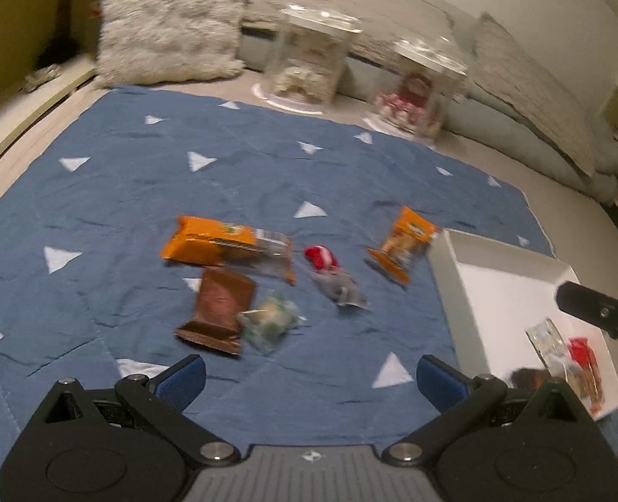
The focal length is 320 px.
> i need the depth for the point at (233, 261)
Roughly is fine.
12 in
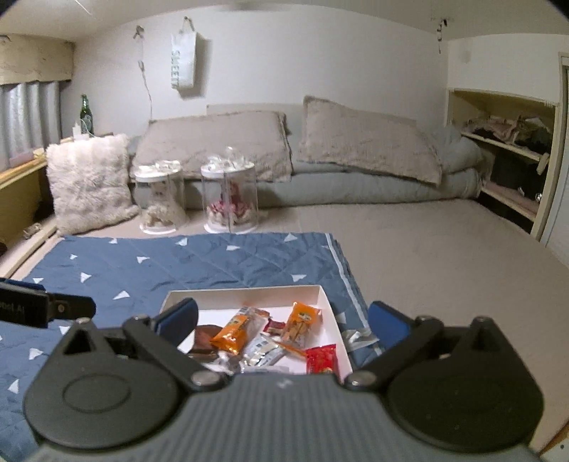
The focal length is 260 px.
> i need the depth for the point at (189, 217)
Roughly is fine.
40 in
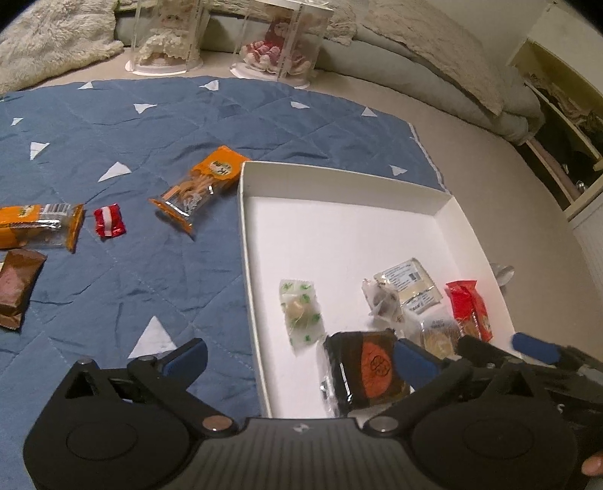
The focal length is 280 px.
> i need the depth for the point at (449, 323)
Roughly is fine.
11 in
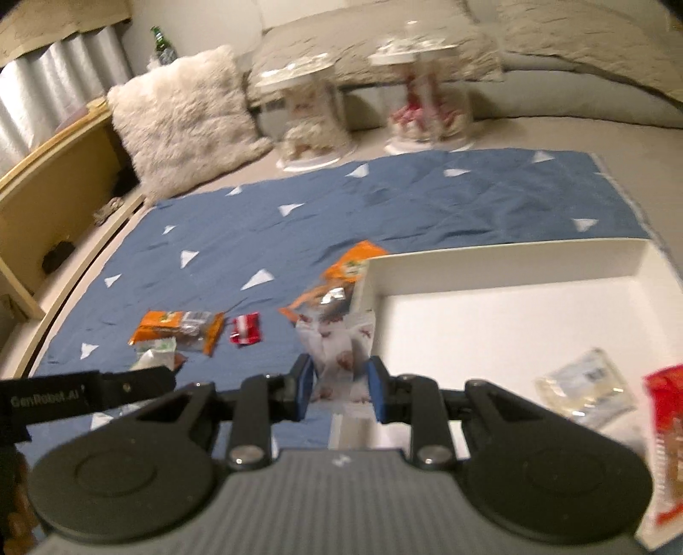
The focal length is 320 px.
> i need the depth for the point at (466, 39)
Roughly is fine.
23 in
